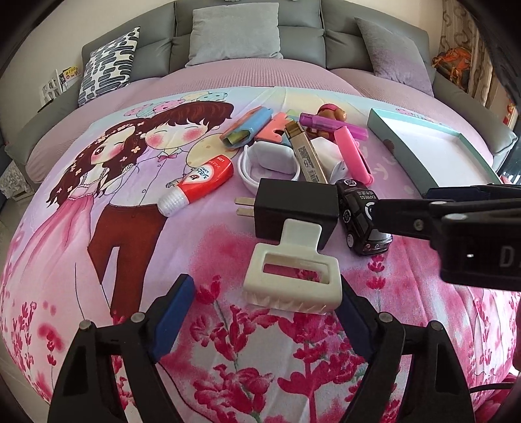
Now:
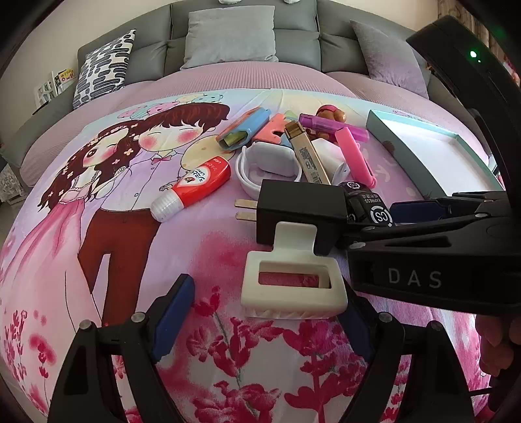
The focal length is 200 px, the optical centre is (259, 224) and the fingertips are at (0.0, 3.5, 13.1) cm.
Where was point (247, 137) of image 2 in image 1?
[249, 136]
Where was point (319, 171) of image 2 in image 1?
[316, 169]
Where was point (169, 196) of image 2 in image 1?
[175, 192]
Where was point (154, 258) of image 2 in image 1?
[160, 250]
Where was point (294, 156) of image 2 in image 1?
[293, 155]
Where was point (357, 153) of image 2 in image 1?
[355, 152]
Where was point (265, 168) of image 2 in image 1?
[266, 166]
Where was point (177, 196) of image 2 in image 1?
[183, 192]
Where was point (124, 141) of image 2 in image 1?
[131, 138]
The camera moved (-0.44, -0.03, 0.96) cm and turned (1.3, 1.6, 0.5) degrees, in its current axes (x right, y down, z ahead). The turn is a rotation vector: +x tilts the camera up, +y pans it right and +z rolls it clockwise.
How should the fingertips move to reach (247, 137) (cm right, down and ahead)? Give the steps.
Match in image 1: (249, 136)
Lens distortion: small
Corrected for the turn = (249, 136) rotated by (-1.3, -1.6, -0.5) degrees = (243, 141)
Shift in x = 243 - 247 = -4 px, too small to triangulate
Depth ≈ 18.5 cm
Right of the camera ≈ -1.2 cm
Down from the camera ≈ -8.6 cm
From the fingertips = (right, down, depth) - fingertips = (-1.2, -8.6, 18.5) - (0.0, 3.5, 13.1) = (-1.2, -12.1, 5.4) cm
Would closing now pinch that exact spot? no
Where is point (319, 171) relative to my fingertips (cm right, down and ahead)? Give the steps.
Match in image 1: (316, 169)
Lens distortion: small
Corrected for the turn = (316, 169) rotated by (-1.3, -1.6, -0.5) degrees = (309, 174)
Shift in x = 309 - 319 = -10 px
Pixels from centre = 309 - 259 = 50 px
Depth = (focal length · move right - pixels from centre · move ahead) / shift = (200 · (-0.44) - 50 · 0.96) / (-10) = (-88 - 48) / (-10) = -136 / (-10) = 13.6 cm
Right of the camera ≈ 4.3 cm
Down from the camera ≈ -3.8 cm
From the fingertips = (right, down, depth) - fingertips = (4.3, -3.8, 13.6) - (0.0, 3.5, 13.1) = (4.3, -7.3, 0.5) cm
Would closing now pinch that exact spot? no
